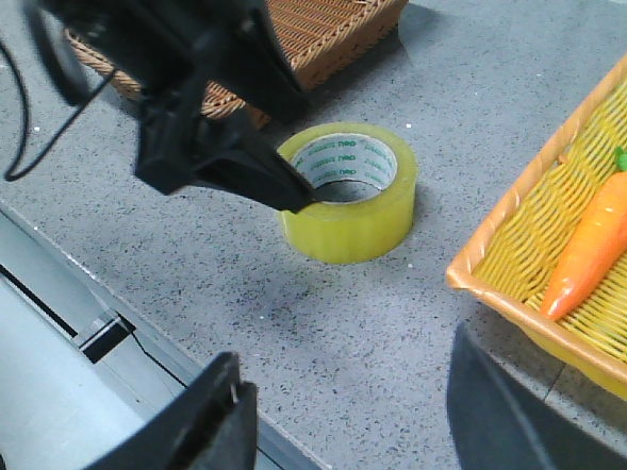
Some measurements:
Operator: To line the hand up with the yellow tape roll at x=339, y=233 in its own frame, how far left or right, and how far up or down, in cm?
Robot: 0.4 cm to the left, 5.2 cm down
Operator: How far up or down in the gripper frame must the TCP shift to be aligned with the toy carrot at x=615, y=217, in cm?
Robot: 3.6 cm down
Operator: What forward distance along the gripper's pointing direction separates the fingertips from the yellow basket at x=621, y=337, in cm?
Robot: about 19.0 cm
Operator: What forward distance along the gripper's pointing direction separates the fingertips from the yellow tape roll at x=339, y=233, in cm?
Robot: about 24.8 cm
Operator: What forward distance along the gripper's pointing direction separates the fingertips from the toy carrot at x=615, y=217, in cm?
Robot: about 23.7 cm
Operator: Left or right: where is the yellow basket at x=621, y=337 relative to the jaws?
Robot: right
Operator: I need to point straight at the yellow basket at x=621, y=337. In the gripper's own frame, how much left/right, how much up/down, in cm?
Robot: 17.2 cm to the right, 9.9 cm down
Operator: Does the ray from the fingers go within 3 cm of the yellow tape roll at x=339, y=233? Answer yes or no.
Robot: no
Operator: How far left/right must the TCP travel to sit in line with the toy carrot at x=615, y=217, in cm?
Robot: 18.0 cm to the right
